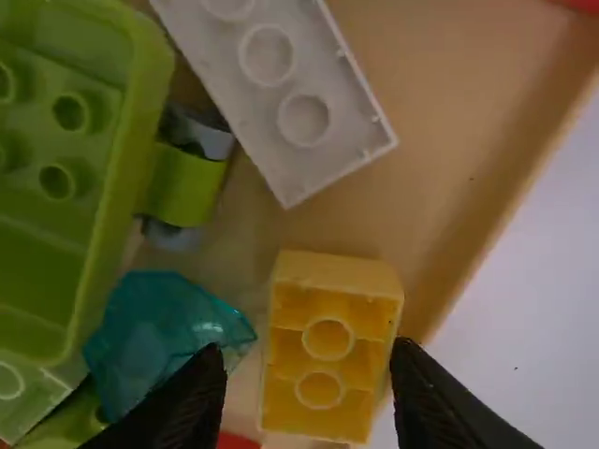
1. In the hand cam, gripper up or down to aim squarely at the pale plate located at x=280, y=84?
up
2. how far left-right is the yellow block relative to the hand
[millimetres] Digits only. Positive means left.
-5
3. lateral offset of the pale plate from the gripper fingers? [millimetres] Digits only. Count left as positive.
7
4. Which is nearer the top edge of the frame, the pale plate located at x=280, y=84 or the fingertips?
the pale plate located at x=280, y=84
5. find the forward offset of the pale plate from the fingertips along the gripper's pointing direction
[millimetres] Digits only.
20
